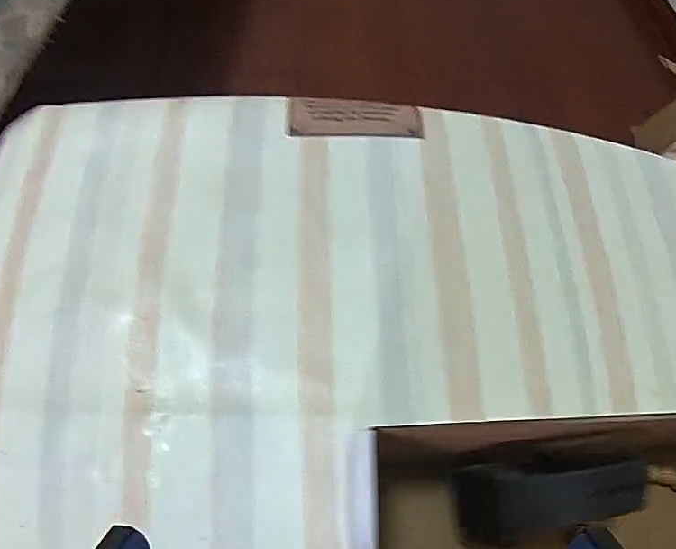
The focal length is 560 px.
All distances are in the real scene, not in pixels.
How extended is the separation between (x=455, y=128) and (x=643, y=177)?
0.121m

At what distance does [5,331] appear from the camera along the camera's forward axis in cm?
24.2

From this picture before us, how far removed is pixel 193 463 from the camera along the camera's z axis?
8.59 inches

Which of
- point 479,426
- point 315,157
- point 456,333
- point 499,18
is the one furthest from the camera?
point 499,18

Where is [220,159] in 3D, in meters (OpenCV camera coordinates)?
(-0.063, -0.064, 0.291)

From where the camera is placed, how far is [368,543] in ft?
0.463

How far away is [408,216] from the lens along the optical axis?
27.8cm

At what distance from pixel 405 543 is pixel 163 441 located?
11.1 cm

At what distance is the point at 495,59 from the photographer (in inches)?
39.82

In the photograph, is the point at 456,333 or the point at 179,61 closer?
the point at 456,333

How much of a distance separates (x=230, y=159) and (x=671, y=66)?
845 mm

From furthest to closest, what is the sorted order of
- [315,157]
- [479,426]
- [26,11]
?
[26,11] > [315,157] > [479,426]

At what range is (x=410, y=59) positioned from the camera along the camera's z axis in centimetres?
98.8

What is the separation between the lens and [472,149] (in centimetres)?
30.1

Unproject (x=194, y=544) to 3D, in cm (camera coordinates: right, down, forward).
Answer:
(-6.0, 10.9, 20.2)

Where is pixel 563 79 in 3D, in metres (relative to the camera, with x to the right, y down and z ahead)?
(0.442, -0.408, 1.003)

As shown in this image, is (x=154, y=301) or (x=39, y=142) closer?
(x=154, y=301)

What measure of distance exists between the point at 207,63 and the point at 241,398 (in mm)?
886

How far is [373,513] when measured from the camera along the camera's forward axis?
0.146m

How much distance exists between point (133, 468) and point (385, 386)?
0.116 metres

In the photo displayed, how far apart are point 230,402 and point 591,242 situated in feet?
0.667

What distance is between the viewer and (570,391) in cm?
23.8

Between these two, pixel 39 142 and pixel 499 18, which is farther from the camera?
pixel 499 18
